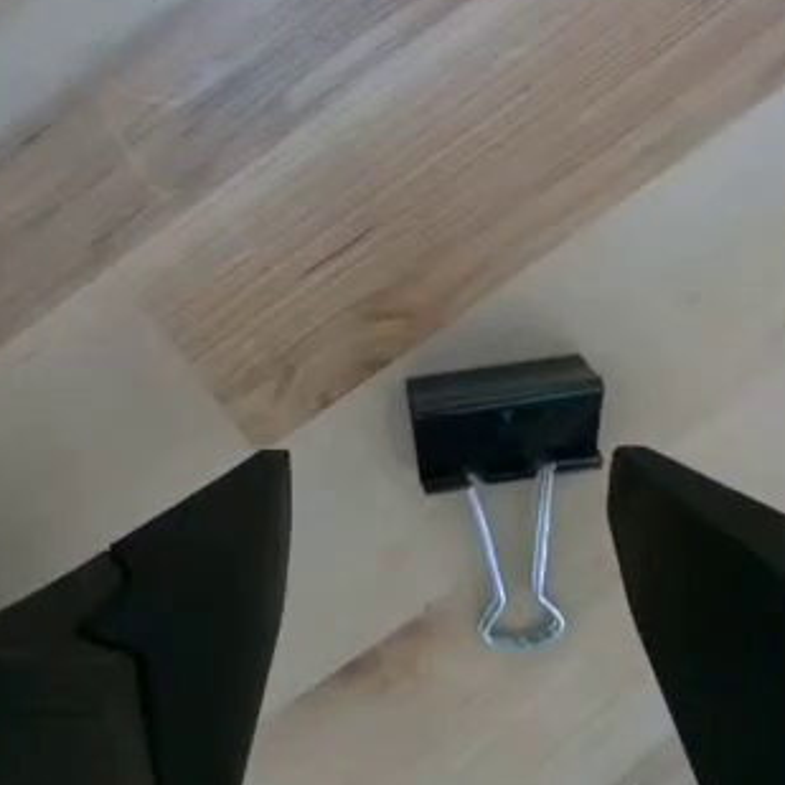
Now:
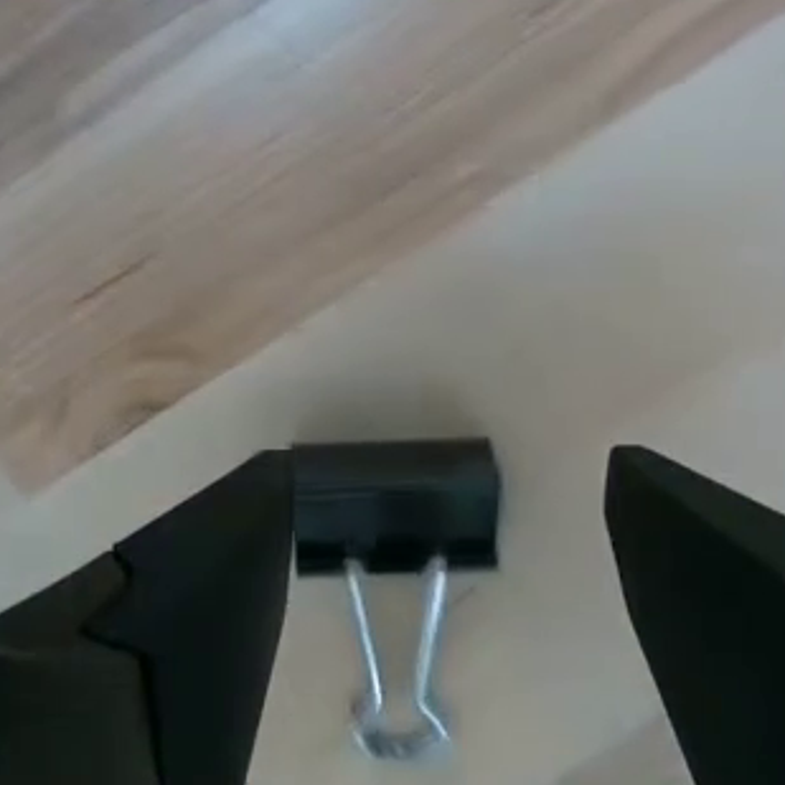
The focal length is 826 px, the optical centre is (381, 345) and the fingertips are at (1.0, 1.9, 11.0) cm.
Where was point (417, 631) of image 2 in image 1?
[533, 532]
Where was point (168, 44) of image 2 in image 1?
[387, 37]
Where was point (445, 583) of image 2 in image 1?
[555, 487]
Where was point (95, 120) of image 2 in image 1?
[321, 108]
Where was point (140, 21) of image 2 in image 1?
[362, 17]
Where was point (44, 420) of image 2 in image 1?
[276, 381]
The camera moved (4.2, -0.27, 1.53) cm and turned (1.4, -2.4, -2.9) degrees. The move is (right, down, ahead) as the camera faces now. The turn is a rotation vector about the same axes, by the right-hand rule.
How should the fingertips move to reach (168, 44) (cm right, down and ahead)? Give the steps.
In image 1: (387, 37)
Lens distortion: small
Without the rotation = (387, 37) rotated by (-1.4, 2.4, 2.9) degrees = (436, 61)
Disparity in x = 436 - 168 = 268 px
Pixels from centre = 436 - 381 = 55 px
Depth = (focal length * move right - pixels from centre * move ahead) / disparity = (826 * 4.2 - 55 * 1.53) / 268 = (3469.2 - 84.15) / 268 = 3385.05 / 268 = 12.6 cm
Right of the camera = (x - centre x) * depth / focal length = (168 - 381) * 12.6 / 826 = -3.2 cm
Down from the camera = (y - centre y) * depth / focal length = (44 - 345) * 12.6 / 826 = -4.6 cm
Offset = (right, down, depth) - fingertips = (-3.2, -4.6, 12.6) - (1.0, 1.9, 11.0) = (-4.2, -6.5, 1.6) cm
Between the fingers? no
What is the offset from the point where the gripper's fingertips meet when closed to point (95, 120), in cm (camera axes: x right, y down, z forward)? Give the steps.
In image 1: (321, 108)
Lens distortion: small
Without the rotation = (321, 108) rotated by (-1.4, 2.4, 2.9) degrees = (367, 128)
Disparity in x = 367 - 95 = 272 px
Pixels from centre = 367 - 381 = -14 px
Depth = (focal length * move right - pixels from centre * move ahead) / disparity = (826 * 4.2 - (-14) * 1.53) / 272 = (3469.2 - (-21.42)) / 272 = 3490.62 / 272 = 12.8 cm
Right of the camera = (x - centre x) * depth / focal length = (95 - 381) * 12.8 / 826 = -4.4 cm
Down from the camera = (y - centre y) * depth / focal length = (120 - 345) * 12.8 / 826 = -3.5 cm
Offset = (right, down, depth) - fingertips = (-4.4, -3.5, 12.8) - (1.0, 1.9, 11.0) = (-5.4, -5.4, 1.8) cm
Between the fingers? no
